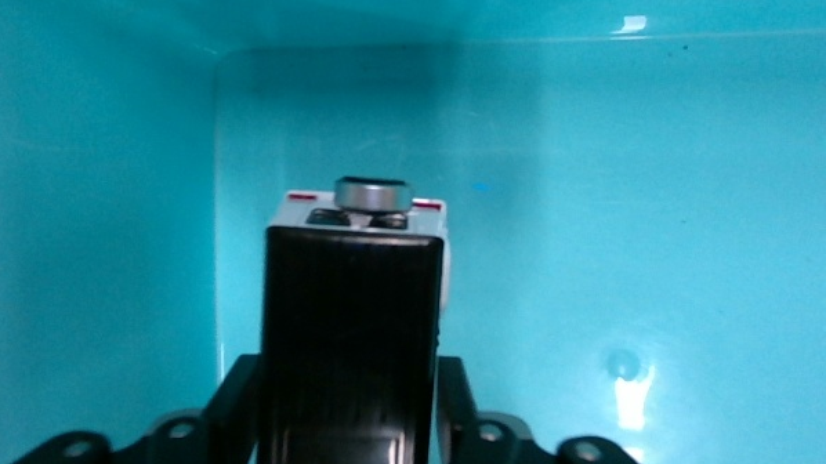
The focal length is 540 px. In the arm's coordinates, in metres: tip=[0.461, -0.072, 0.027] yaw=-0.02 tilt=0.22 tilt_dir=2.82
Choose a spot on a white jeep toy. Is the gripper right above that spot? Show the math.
White jeep toy: at (355, 321)
Going straight down, the gripper lands at: (352, 384)
Gap right in the picture: about 0.011 m
Gap up in the picture: about 0.032 m
Picture right, in the arm's axes = (cos(yaw), sin(yaw)) = (cos(-0.02), sin(-0.02)) = (1.000, -0.020)
Picture up, in the arm's axes = (-sin(yaw), cos(yaw)) = (0.020, 1.000)
Move = gap right * picture right + gap up * picture up = 0.011 * (1.000, -0.020) + 0.032 * (0.020, 1.000) = (0.012, 0.032) m
Goal = tip + move = (0.461, -0.072) + (0.012, 0.032) = (0.473, -0.040) m
Length of the move = sqrt(0.012^2 + 0.032^2) = 0.034 m
Lined up (within 0.02 m)? 0.034 >= 0.02, so no
